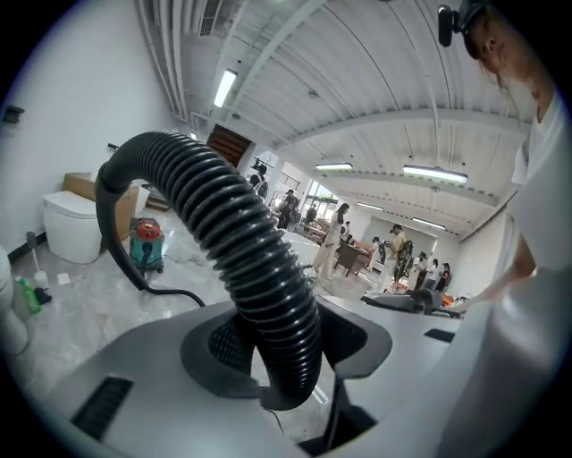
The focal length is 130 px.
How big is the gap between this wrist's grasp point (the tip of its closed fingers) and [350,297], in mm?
2603

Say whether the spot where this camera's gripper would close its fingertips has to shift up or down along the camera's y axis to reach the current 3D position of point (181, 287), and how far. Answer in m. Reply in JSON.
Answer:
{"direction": "down", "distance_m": 0.469}

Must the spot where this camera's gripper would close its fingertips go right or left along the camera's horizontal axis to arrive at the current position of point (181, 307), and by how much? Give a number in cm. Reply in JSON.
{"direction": "left", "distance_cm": 80.8}

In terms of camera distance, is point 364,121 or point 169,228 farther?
point 169,228

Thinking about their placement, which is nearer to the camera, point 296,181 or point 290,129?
point 290,129

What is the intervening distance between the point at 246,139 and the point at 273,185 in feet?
5.903

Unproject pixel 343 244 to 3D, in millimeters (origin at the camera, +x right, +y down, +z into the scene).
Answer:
(1563, 381, 3393)

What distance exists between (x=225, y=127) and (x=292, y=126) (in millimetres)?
1999

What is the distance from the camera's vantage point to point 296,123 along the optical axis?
256.7 centimetres

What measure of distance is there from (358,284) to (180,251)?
361.2 cm

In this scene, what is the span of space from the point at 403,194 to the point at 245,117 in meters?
4.854

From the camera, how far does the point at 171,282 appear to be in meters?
0.988

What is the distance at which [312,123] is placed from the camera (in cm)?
238.3

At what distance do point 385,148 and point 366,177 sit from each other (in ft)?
4.320

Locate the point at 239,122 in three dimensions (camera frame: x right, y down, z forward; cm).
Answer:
(-124.4, -297.3, 302.8)

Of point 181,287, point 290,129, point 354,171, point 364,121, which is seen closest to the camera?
point 181,287

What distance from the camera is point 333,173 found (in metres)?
4.184

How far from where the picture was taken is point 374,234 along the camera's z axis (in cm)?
543.7

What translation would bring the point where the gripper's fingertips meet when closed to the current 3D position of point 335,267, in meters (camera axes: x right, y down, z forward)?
(1.370, 0.963, 3.337)

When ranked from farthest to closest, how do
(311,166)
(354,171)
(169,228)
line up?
(311,166)
(354,171)
(169,228)

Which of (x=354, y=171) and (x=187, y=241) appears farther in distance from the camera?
(x=354, y=171)

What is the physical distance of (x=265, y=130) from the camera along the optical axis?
324.6cm

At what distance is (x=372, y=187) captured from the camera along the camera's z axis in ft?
13.256

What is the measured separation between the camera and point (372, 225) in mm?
5502

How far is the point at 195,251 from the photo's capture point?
1678 mm

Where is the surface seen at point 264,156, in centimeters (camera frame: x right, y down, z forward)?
(-71.3, -257.3, 437.8)

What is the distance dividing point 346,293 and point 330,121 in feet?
10.691
